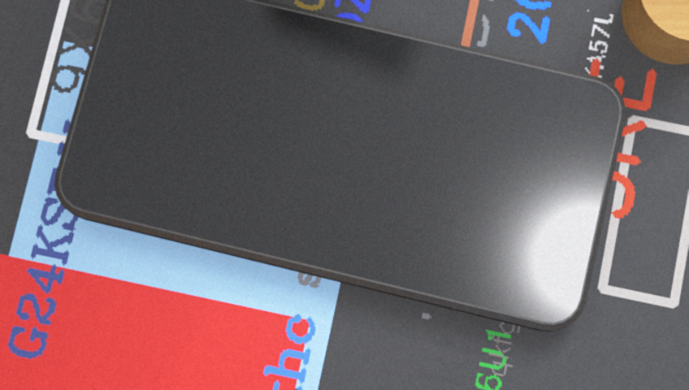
**depth from camera for the point at (607, 223)
Report lengths in centimeters. Digits only.**
32.8

**Give me the depth of the phone near (347, 153). Report lengths in centimeters. Digits only.**
32.4

**The point at (75, 32) is how far from the camera in centimeters? Digits only.**
34.0

**How far off is the point at (444, 53) from whoever took this picture in centimeters? Digits only.**
32.8

**Less than 63 centimetres from the camera: is that where the point at (669, 123) is?**
Yes.

**I'd like the distance from the camera to the point at (649, 30). Report lengths in centimeters. Digits only.**
32.1

**How much distance separates the camera from the point at (147, 296) in centimeters? Digits only.**
32.7

